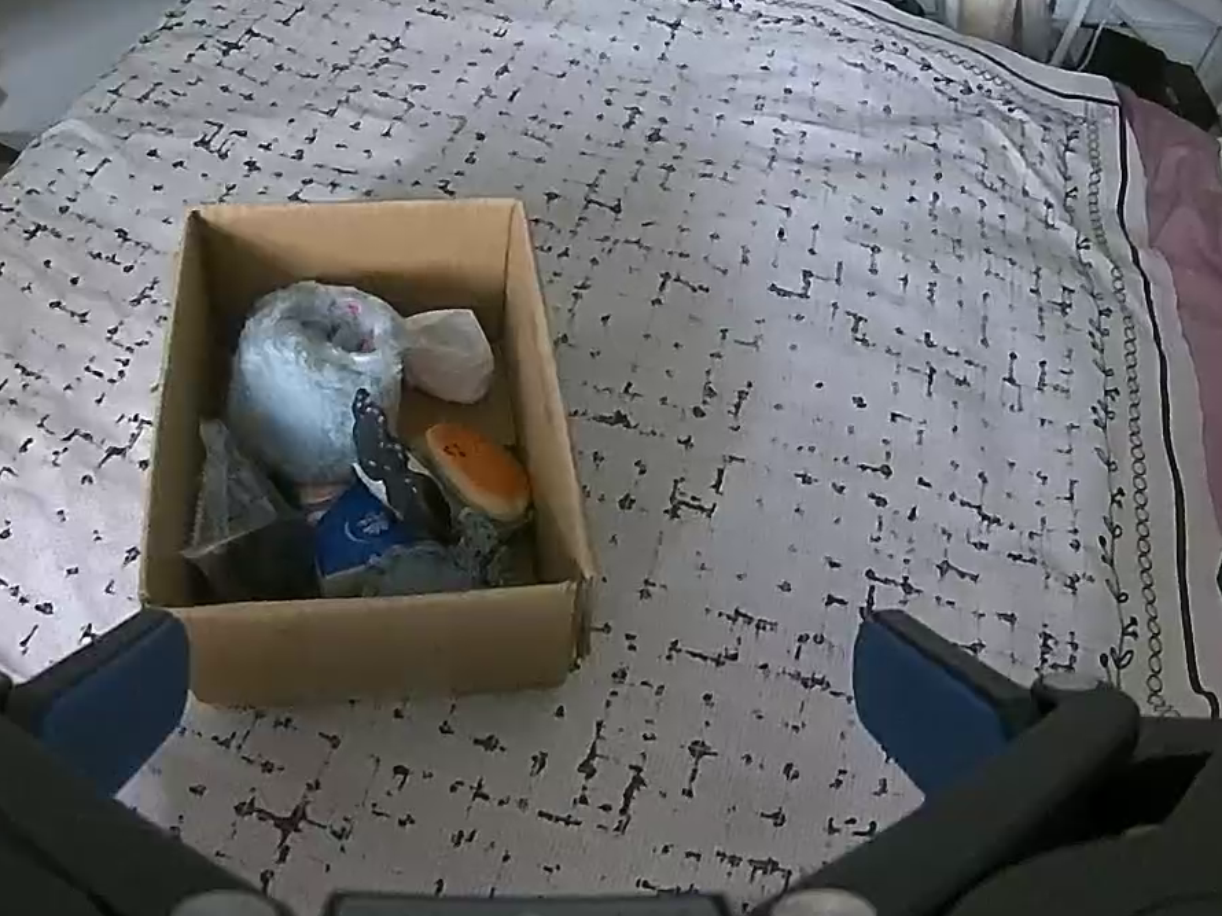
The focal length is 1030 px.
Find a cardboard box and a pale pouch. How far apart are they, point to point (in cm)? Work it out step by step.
Cardboard box: pixel (370, 639), depth ≈ 33.6 cm
Pale pouch: pixel (451, 350), depth ≈ 46.2 cm
Offset across the image ≈ 10.2 cm
Depth offset = 46.2 - 33.6 = 12.6 cm
Straight-line distance = √(offset across the image² + depth offset²) = √(10.2² + 12.6²) = 16.2 cm
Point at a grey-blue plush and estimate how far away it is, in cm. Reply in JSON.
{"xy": [309, 371], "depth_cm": 40.1}
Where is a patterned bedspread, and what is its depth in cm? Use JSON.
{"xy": [812, 230], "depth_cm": 60.9}
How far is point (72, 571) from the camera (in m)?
0.415
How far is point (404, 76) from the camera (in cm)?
67.8
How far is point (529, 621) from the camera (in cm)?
34.2
